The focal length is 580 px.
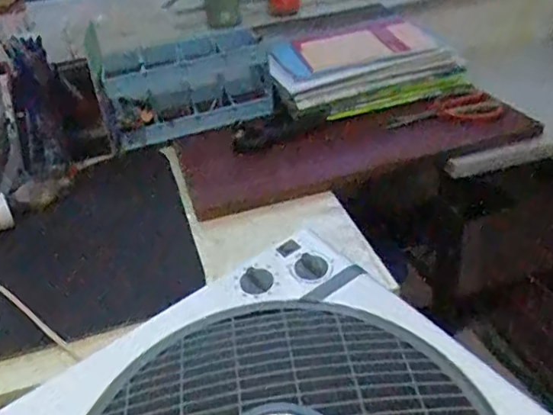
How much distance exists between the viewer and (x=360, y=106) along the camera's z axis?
95.8cm

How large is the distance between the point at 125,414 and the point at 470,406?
0.879 ft

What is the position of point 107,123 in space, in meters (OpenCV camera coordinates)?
(-0.271, -0.135, 0.932)

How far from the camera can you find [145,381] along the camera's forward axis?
1.577 ft

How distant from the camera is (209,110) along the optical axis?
1020 mm

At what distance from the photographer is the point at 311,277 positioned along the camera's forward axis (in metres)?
0.561

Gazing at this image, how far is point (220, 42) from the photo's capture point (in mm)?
993

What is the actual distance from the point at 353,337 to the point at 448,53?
2.286 feet

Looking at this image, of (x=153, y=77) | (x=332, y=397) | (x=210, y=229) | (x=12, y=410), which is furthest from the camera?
(x=153, y=77)

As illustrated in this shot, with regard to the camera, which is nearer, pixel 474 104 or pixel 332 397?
pixel 332 397

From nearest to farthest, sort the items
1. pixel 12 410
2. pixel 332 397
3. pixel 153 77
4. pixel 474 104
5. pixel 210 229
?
pixel 332 397 < pixel 12 410 < pixel 210 229 < pixel 474 104 < pixel 153 77

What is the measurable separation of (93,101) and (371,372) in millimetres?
655

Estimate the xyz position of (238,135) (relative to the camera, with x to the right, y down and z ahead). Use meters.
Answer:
(-0.064, -0.122, 0.982)

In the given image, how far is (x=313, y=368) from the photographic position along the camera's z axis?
0.464m

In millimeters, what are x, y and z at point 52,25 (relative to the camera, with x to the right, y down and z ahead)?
(-407, -331, 1055)

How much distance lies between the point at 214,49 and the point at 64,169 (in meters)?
0.323

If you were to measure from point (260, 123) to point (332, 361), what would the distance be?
0.574 metres

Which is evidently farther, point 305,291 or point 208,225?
point 208,225

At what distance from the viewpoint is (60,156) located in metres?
0.905

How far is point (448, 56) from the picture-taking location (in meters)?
1.022

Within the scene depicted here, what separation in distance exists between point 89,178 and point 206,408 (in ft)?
1.908

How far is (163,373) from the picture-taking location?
48.3cm
